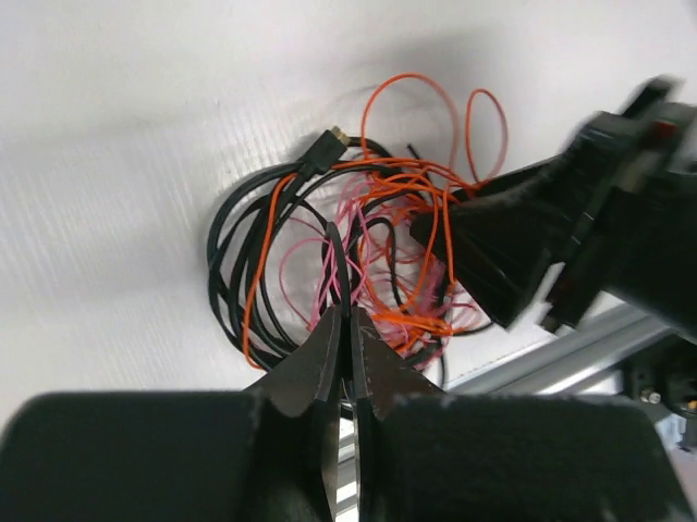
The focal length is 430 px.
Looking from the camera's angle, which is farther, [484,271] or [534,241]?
[484,271]

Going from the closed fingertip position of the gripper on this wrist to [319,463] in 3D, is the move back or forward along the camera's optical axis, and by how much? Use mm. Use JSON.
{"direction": "back", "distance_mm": 91}

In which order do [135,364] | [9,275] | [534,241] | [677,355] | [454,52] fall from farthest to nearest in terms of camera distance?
[677,355]
[454,52]
[135,364]
[9,275]
[534,241]

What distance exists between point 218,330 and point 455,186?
16.6cm

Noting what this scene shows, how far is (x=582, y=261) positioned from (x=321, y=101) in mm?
158

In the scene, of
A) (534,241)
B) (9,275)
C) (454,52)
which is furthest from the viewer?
(454,52)

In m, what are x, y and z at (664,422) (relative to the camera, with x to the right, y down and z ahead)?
(0.294, 0.145, 0.396)

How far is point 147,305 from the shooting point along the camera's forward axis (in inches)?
8.88

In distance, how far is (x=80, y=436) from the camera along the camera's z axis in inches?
1.25

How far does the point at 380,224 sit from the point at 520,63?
145mm

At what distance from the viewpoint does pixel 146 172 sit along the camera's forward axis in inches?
8.47

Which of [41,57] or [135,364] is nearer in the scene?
[41,57]

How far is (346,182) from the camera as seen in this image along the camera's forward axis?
0.252m

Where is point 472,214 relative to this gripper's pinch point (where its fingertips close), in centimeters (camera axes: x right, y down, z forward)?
(6.1, -4.3, 5.9)

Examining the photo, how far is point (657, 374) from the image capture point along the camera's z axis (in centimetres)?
37.3

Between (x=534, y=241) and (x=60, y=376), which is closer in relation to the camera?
(x=534, y=241)

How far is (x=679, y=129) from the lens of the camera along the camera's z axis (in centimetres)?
15.1

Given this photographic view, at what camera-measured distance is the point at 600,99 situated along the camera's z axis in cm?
30.8

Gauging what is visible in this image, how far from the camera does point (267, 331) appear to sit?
24.3 centimetres

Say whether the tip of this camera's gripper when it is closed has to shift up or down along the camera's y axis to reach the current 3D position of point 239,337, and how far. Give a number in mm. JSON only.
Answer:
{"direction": "down", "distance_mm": 22}

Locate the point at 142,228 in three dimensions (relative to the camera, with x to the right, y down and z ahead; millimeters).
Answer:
(-108, -20, 219)

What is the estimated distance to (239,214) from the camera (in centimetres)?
23.4

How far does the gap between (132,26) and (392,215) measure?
16.5 centimetres

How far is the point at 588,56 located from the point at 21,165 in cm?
35.2

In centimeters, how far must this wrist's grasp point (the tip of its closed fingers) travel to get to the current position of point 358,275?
10.4

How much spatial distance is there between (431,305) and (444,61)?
152 mm

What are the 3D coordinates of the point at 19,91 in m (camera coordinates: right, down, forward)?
(-0.151, -0.080, 0.192)
